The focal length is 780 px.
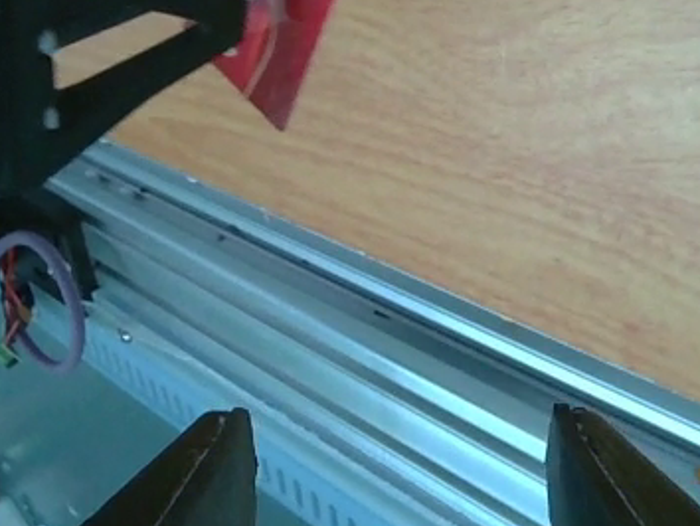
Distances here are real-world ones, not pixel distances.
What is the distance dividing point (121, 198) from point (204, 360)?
3.35 inches

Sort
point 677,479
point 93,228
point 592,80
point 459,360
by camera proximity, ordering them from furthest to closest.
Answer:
point 93,228, point 459,360, point 677,479, point 592,80

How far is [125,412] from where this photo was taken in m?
0.49

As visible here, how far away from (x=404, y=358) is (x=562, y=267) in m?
0.09

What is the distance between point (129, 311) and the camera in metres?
0.41

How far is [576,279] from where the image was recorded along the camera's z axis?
20.3 centimetres

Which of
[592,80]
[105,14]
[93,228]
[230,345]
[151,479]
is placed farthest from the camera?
[93,228]

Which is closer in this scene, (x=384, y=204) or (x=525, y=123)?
(x=525, y=123)

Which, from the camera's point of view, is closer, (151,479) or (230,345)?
(151,479)

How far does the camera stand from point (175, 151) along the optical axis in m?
0.31

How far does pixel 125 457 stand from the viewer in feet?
1.74

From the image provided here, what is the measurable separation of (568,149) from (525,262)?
0.04m

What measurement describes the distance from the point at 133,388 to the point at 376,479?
0.630ft

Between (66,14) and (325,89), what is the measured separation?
0.258 ft

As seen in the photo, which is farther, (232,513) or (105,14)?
(105,14)

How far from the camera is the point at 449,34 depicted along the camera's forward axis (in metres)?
0.19

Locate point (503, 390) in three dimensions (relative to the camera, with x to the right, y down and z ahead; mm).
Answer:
(50, 41, 257)

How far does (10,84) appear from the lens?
0.591 ft

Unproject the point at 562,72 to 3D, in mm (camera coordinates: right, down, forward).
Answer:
(49, -44, 174)

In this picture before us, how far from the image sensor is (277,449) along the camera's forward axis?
362mm

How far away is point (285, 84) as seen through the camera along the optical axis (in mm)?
244

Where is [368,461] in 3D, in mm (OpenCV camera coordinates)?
(8, 78, 318)

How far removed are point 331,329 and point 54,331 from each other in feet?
0.84
